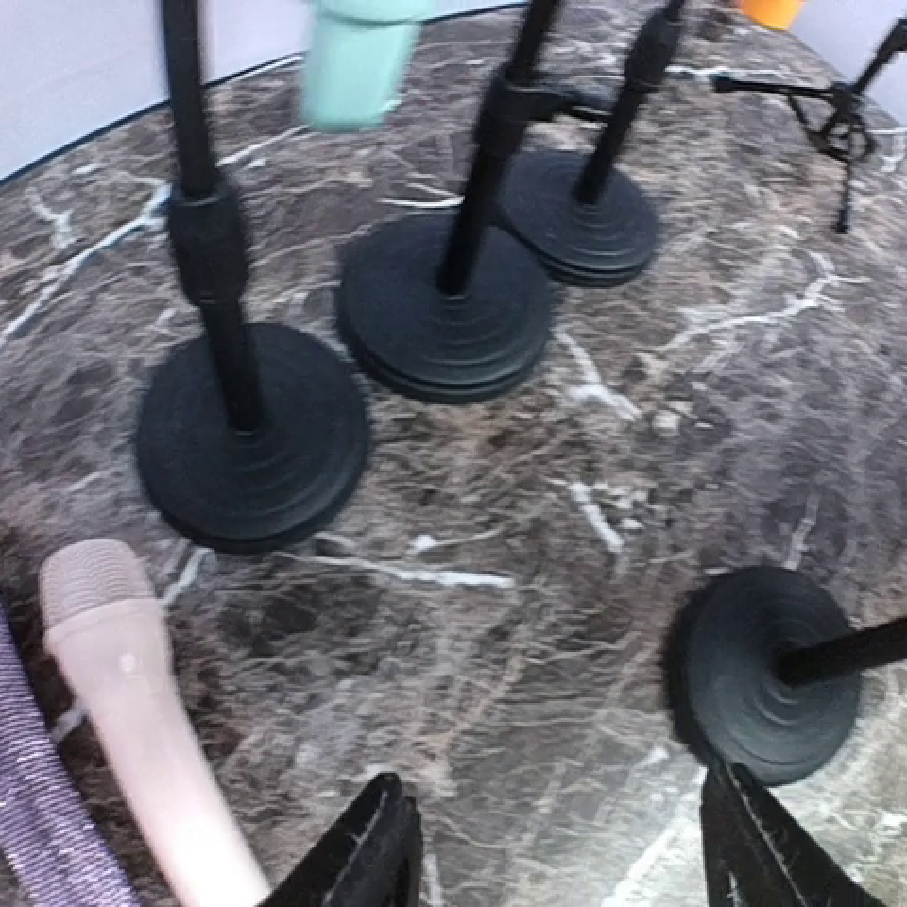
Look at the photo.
The side of the image the pale microphone located at x=102, y=613 must move toward to reach the short stand located at x=590, y=225 is the right.
To place the short stand located at x=590, y=225 at the glittery purple microphone located at x=36, y=817, the robot would have to move it horizontally to the left in the image.
the short stand located at x=590, y=225 is the destination; in depth from the camera, the pale microphone located at x=102, y=613 goes farther
toward the short stand located at x=590, y=225, the camera-relative depth direction for the glittery purple microphone located at x=36, y=817: farther
